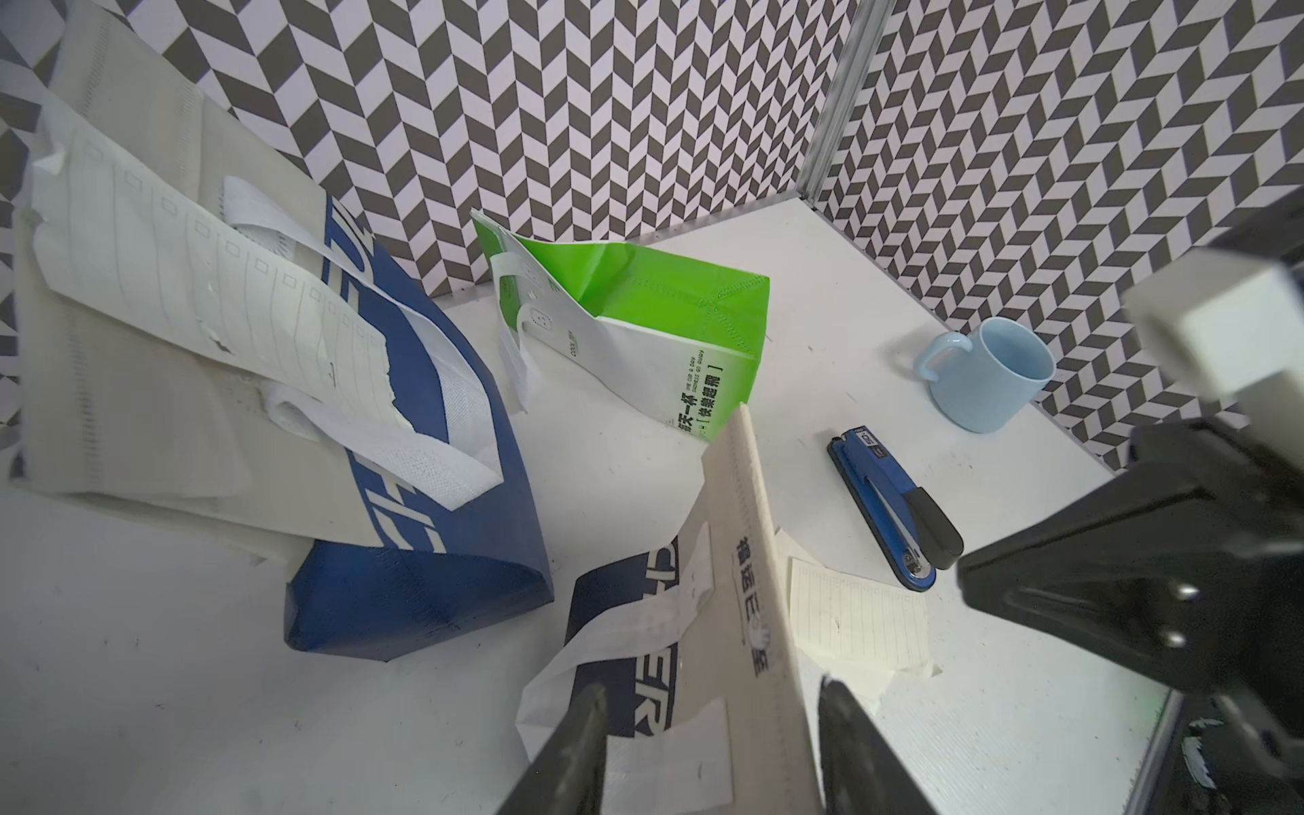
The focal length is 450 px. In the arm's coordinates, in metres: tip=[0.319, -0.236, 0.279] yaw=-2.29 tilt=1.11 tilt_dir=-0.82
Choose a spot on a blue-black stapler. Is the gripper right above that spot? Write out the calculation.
Blue-black stapler: pixel (921, 545)
Going straight down, the gripper lands at: (643, 738)
Error right in the picture ≈ 0.246 m
Error up in the picture ≈ 0.149 m
Picture right, in the arm's axes = (cos(yaw), sin(yaw)) = (cos(-2.29), sin(-2.29)) = (-0.659, -0.752)
Picture up, in the arm's axes = (-sin(yaw), cos(yaw)) = (0.752, -0.659)
Move = error right × picture right + error up × picture up = 0.246 × (-0.659, -0.752) + 0.149 × (0.752, -0.659) = (-0.050, -0.283) m
New position = tip + move = (0.319, -0.236) + (-0.050, -0.283) = (0.269, -0.519) m
Distance to move = √((-0.050)² + (-0.283)²) = 0.287 m
Lined up (within 0.02 m)? 0.287 ≥ 0.02, so no
